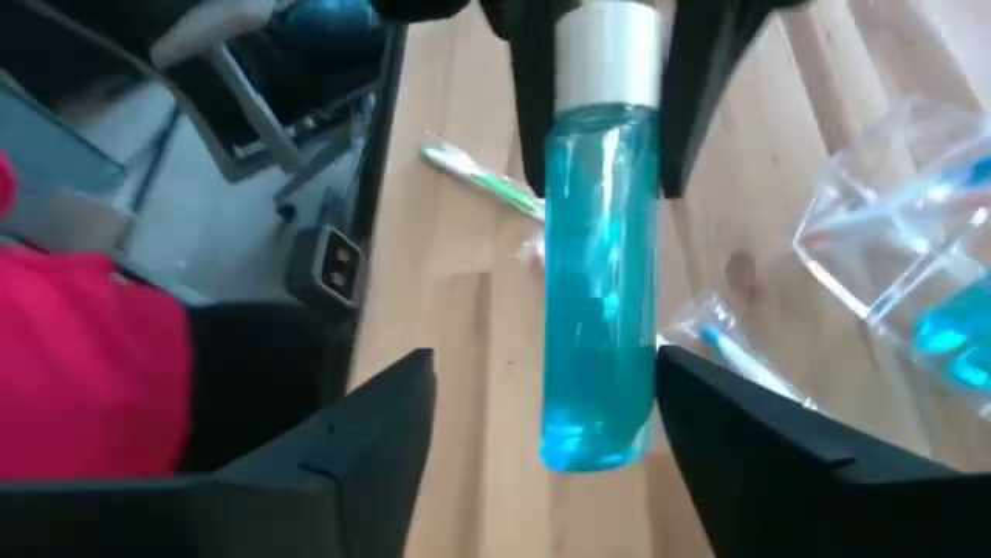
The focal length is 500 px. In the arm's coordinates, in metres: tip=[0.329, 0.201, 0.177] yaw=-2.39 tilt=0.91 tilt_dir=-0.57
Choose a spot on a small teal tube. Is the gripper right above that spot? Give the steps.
Small teal tube: at (596, 310)
Going straight down, the gripper lands at: (554, 363)
Error right in the image ≈ 0.011 m
Error up in the image ≈ 0.005 m
Image right, in the arm's axes = (cos(yaw), sin(yaw)) = (cos(-2.39), sin(-2.39)) = (-0.731, -0.683)
Image up, in the arm's axes = (-sin(yaw), cos(yaw)) = (0.683, -0.731)
Move = error right × image right + error up × image up = 0.011 × (-0.731, -0.683) + 0.005 × (0.683, -0.731) = (-0.005, -0.011) m
New position = tip + move = (0.329, 0.201) + (-0.005, -0.011) = (0.324, 0.190) m
Distance to move = √((-0.005)² + (-0.011)²) = 0.012 m
Lined up (within 0.02 m)? 0.012 < 0.02, so yes
